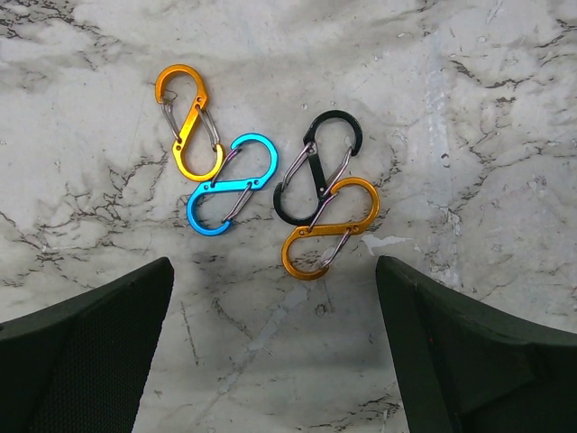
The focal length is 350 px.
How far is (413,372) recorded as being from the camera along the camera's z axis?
10.8 cm

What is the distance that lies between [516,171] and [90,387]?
16.2 centimetres

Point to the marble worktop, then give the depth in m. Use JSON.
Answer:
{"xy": [468, 108], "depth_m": 0.141}

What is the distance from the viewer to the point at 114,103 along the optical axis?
162mm

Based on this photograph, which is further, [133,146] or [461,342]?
[133,146]

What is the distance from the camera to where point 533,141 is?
13.9cm

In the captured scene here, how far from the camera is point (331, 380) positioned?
162 mm

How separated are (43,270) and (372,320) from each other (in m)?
0.164

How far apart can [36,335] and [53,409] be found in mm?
17

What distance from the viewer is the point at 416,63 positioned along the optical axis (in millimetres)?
142

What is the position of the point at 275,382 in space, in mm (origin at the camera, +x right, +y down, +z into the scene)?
(-8, 76, 166)

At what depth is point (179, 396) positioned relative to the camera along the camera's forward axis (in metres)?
0.174

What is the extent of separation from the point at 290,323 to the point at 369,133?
0.298 ft

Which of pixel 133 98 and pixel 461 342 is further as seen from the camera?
pixel 133 98

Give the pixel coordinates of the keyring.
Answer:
(233, 185)

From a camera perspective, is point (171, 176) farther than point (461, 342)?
Yes

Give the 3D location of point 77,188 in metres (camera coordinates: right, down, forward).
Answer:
(-0.104, -0.016, 0.169)

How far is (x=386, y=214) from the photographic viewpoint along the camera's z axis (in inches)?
5.91

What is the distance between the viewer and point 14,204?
0.574 ft
